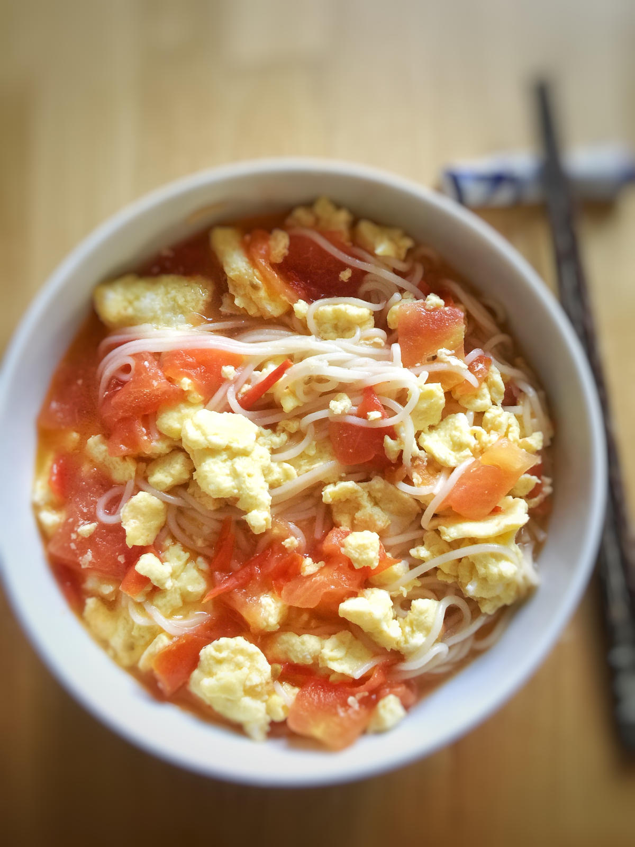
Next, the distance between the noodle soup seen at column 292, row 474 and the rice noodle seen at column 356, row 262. roughly 6 cm
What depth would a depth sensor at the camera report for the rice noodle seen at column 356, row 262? roughly 25 cm
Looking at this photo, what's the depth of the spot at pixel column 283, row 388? roughly 24 cm
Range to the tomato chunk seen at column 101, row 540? roughly 24 cm
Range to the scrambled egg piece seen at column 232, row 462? roughly 23 cm
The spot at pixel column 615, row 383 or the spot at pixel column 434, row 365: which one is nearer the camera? the spot at pixel column 434, row 365
